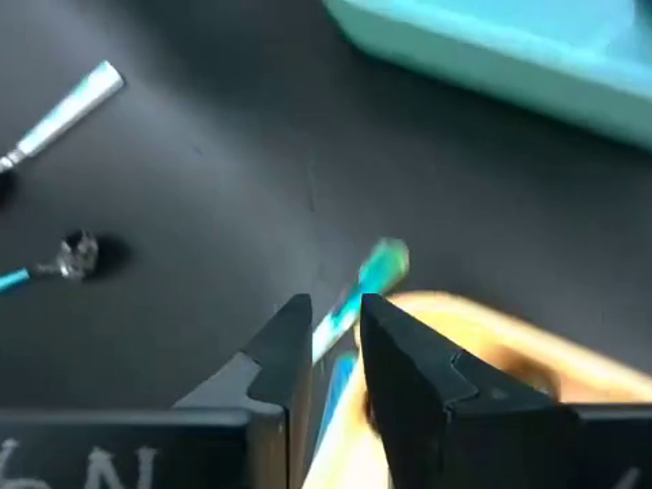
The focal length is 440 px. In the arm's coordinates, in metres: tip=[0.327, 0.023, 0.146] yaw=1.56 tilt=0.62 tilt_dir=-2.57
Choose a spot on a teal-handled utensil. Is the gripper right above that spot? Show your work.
Teal-handled utensil: pixel (349, 319)
Spot straight below the gripper: (420, 309)
Error right in the image: about -0.041 m
Error up in the image: about -0.006 m
Image right, in the arm's axes = (cos(yaw), sin(yaw)) = (cos(1.56), sin(1.56)) = (0.011, 1.000)
Image up, in the arm's axes = (-sin(yaw), cos(yaw)) = (-1.000, 0.011)
Move = error right * image right + error up * image up = -0.041 * (0.011, 1.000) + (-0.006) * (-1.000, 0.011) = (0.006, -0.041) m
Target = tip + move = (0.327, 0.023) + (0.006, -0.041) = (0.333, -0.018) m
Length of the move = sqrt(0.006^2 + (-0.041)^2) = 0.041 m
Lined up (within 0.02 m)? 0.041 >= 0.02, so no
